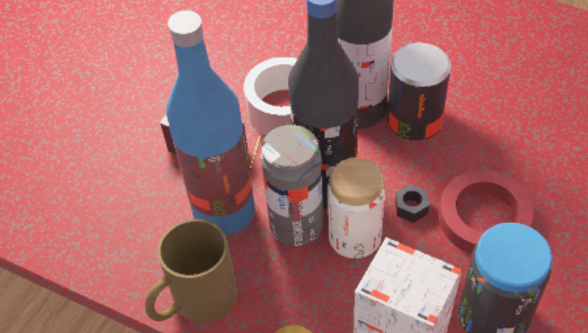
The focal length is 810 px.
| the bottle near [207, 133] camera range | 0.834 m |
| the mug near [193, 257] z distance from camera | 0.928 m |
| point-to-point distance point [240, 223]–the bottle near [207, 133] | 0.174 m |
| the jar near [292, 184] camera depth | 0.864 m |
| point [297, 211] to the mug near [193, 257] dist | 0.132 m |
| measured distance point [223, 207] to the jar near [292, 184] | 0.112 m |
